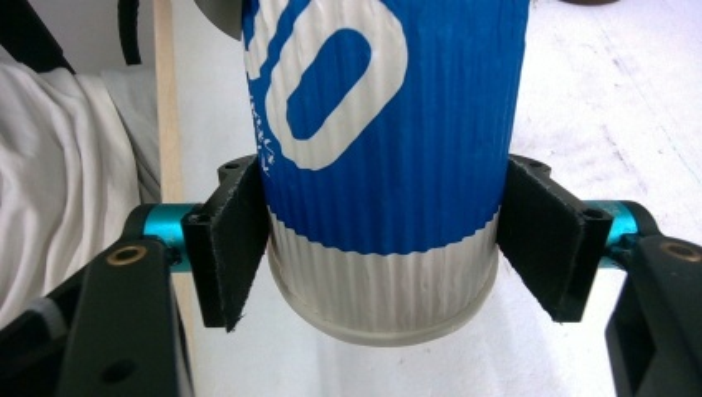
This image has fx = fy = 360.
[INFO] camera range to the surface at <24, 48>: 40.0 centimetres
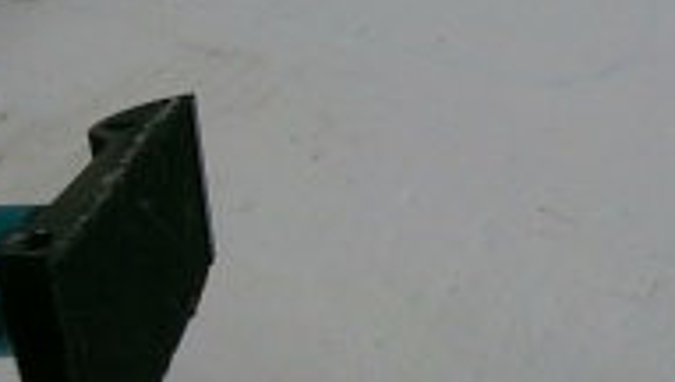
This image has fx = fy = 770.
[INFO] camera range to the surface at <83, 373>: 7.9 centimetres
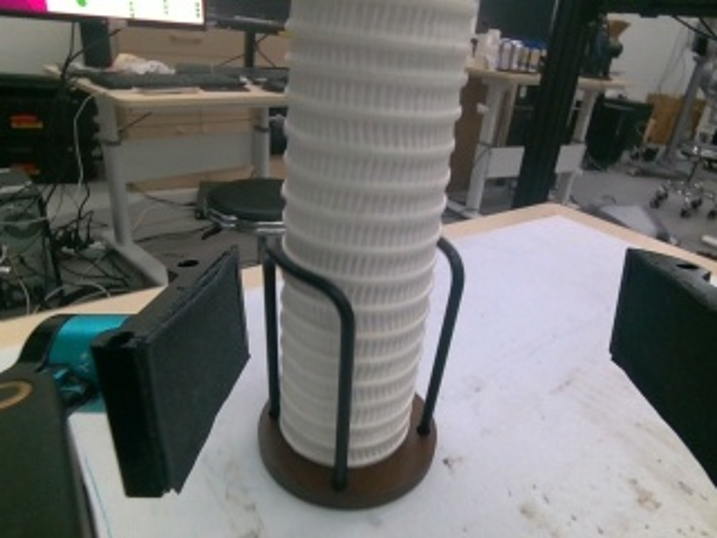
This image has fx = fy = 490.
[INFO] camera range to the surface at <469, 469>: 28.2 centimetres
